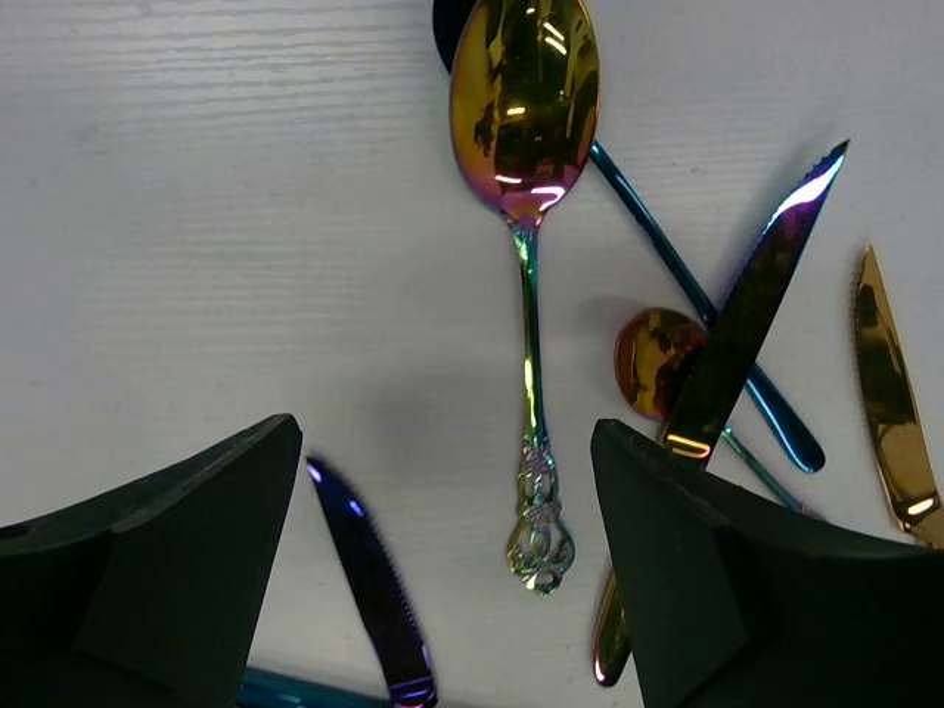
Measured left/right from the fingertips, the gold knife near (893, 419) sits 163 millimeters to the right.
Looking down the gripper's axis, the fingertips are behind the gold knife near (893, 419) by 37 millimeters.
